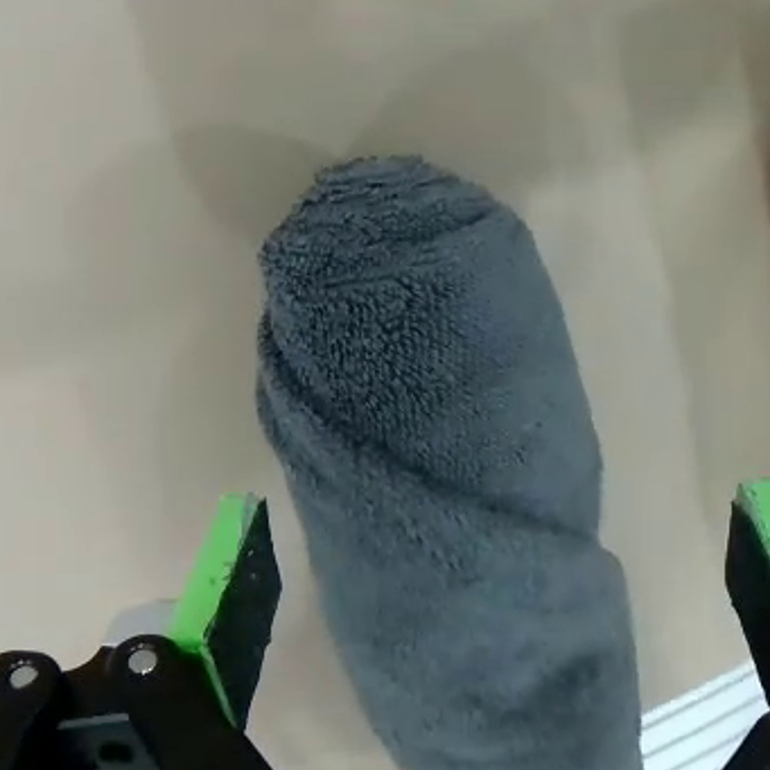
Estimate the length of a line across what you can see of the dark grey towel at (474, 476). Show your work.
True span ≈ 7.3 cm
Edges: (303, 525), (596, 442)
Apparent span = sqrt((596 - 303)^2 + (525 - 442)^2) = 305 px
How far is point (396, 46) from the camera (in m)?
0.224
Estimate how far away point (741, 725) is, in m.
0.518
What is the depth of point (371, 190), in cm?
18.0
